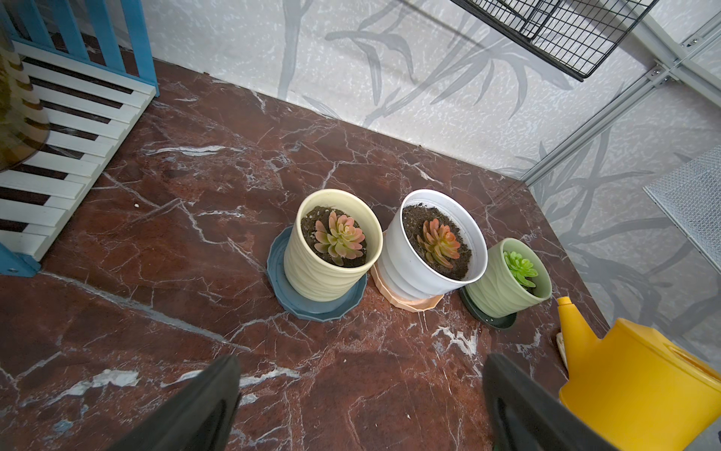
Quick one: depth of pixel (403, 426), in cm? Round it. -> roughly 30cm
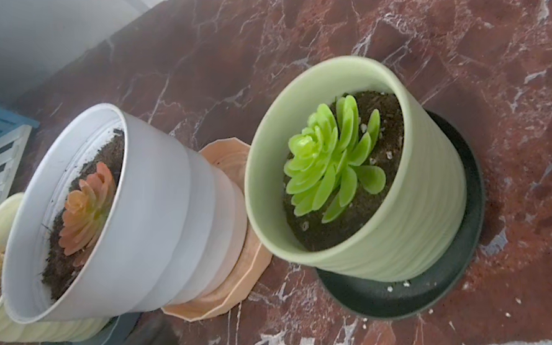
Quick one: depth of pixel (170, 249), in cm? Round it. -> roughly 30cm
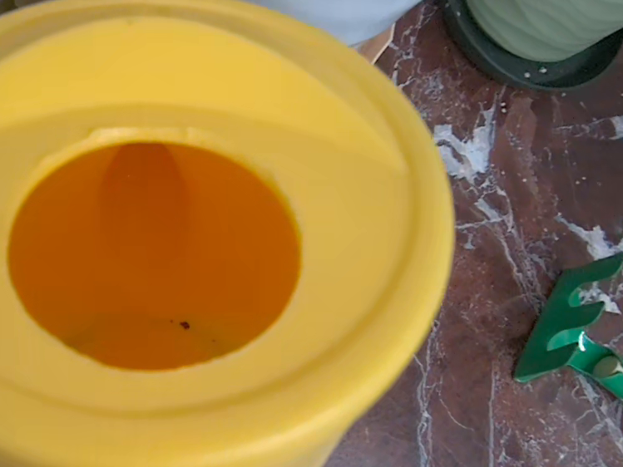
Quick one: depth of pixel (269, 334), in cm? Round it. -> roughly 7cm
